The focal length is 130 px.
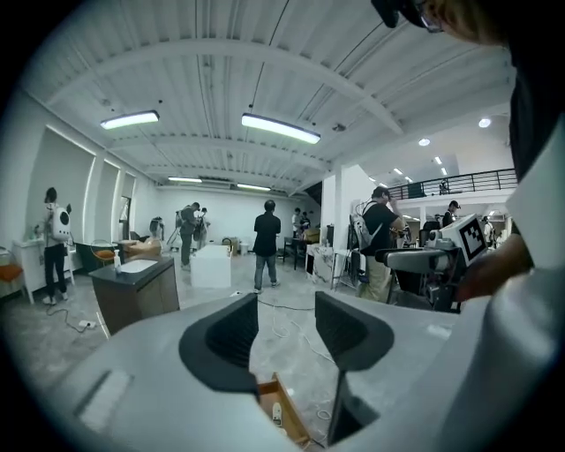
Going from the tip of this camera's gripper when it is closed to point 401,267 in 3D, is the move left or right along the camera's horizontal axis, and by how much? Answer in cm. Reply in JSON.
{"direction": "right", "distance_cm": 16.5}

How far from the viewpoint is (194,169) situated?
3.398m

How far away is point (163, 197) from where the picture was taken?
12.015ft

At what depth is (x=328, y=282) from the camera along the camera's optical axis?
2684 millimetres

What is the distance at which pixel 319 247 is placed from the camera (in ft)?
8.895

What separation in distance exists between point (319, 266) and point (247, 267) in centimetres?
191.3

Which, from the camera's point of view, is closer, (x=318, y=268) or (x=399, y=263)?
(x=399, y=263)

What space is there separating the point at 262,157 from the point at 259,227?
190.2 centimetres

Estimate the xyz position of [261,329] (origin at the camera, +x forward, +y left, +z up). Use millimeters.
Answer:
(1250, 244, -1137)

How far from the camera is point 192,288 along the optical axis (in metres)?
1.901

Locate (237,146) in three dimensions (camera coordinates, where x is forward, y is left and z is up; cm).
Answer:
(231.4, 92.3, 159.0)

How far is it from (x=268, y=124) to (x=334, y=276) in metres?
2.717

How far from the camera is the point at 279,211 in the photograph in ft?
17.046

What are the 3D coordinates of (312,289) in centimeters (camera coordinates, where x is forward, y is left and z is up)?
(236.8, -55.4, -118.0)

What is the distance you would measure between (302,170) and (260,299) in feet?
10.984

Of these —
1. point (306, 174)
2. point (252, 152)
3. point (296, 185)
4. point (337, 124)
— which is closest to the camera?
point (337, 124)

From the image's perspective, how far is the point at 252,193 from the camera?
4632 millimetres

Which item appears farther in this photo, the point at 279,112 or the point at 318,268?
the point at 318,268

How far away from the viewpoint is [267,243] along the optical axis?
6.944ft

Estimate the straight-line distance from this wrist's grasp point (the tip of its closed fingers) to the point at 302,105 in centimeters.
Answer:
215.7

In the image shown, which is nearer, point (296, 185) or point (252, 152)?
point (252, 152)

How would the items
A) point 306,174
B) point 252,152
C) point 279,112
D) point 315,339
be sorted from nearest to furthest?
1. point 315,339
2. point 279,112
3. point 252,152
4. point 306,174

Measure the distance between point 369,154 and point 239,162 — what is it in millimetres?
3052

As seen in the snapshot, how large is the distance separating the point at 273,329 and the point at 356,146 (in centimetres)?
323.8

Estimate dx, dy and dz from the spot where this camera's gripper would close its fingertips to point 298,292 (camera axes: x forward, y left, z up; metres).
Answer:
(2.108, -0.259, -1.112)

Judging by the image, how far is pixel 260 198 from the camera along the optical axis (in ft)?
15.950

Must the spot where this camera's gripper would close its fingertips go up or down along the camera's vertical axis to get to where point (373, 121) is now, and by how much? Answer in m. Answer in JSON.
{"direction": "up", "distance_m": 1.627}
